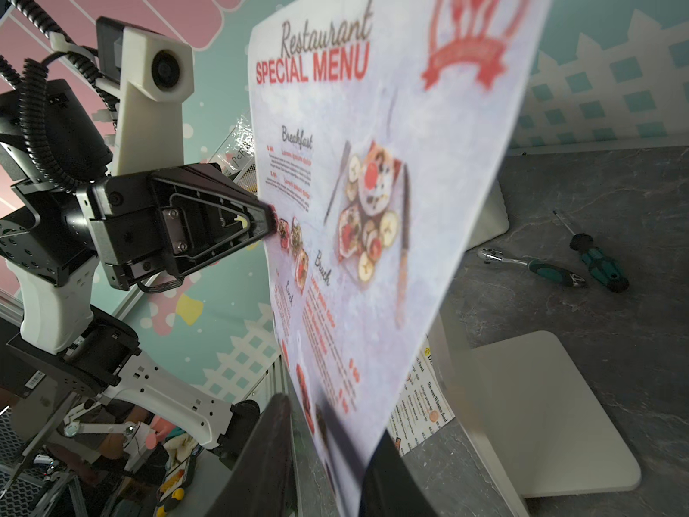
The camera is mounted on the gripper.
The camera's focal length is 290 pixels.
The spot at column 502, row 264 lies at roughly 48.6 centimetres from the camera.
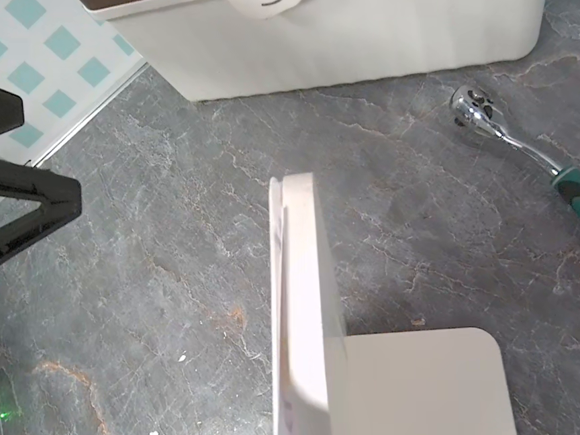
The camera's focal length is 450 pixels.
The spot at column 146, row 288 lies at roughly 40.7 centimetres from the camera.
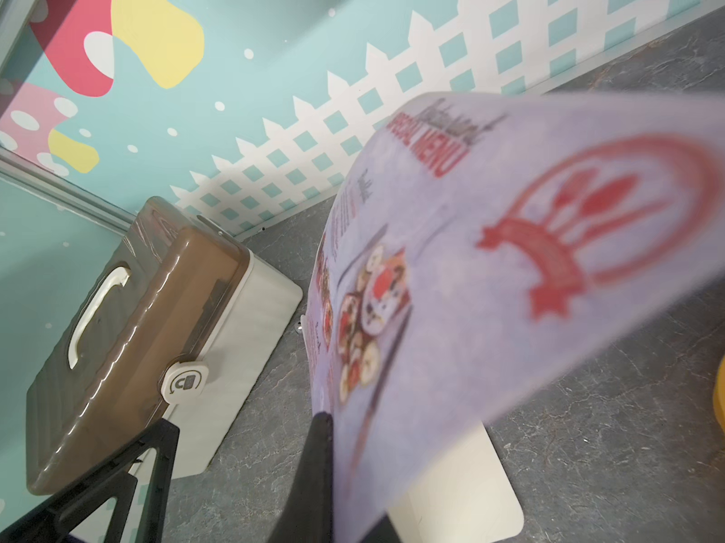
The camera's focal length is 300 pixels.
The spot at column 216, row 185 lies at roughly 55.7 centimetres from the camera.
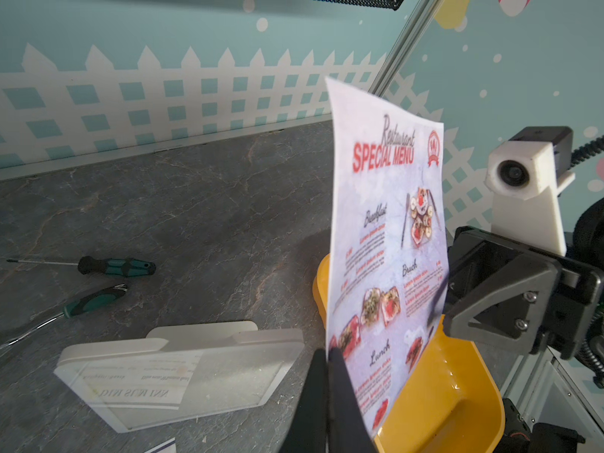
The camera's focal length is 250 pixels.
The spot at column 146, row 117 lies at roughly 47.5 centimetres from the camera.
